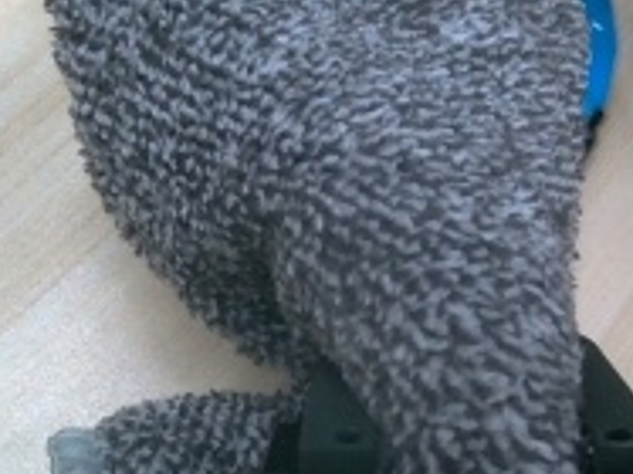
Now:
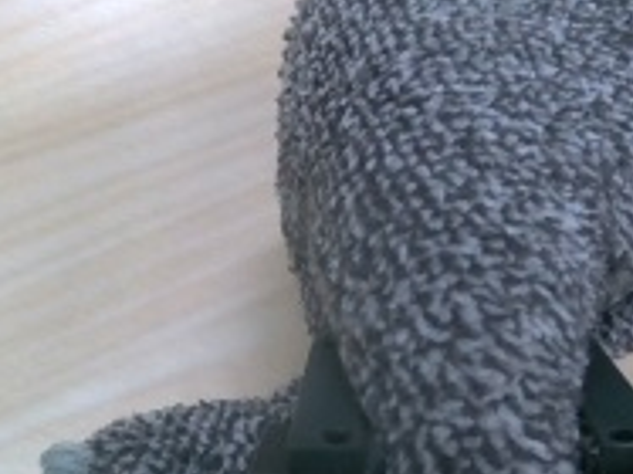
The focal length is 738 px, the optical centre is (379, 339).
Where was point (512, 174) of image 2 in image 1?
moved
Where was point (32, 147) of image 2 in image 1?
out of view
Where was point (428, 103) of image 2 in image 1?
moved
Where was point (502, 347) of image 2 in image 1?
moved
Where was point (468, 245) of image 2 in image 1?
moved
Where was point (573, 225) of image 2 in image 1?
moved
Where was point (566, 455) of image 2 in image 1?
on the gripper
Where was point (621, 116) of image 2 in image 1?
moved
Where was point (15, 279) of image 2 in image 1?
out of view
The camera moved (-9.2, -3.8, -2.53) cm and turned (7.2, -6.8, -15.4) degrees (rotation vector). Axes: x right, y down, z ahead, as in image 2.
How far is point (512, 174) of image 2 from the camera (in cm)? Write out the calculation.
Same point in image 1: it moved, so can't triangulate
Depth ≈ 8.2 cm
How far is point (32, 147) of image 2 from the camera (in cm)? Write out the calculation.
Same point in image 1: out of view, so can't triangulate
Depth ≈ 16.0 cm
